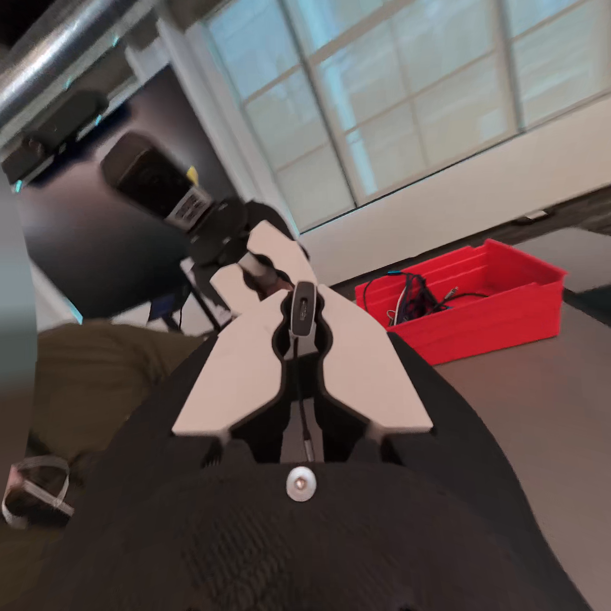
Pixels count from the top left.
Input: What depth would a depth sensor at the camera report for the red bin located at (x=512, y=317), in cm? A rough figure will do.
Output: 36
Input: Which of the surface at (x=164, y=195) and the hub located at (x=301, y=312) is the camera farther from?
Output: surface at (x=164, y=195)
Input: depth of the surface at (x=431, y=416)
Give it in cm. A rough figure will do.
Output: 7
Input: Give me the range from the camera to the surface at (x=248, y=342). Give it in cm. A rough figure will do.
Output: 9
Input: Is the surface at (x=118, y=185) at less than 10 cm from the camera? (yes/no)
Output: No
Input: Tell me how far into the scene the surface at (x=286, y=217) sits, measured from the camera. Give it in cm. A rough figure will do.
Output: 289
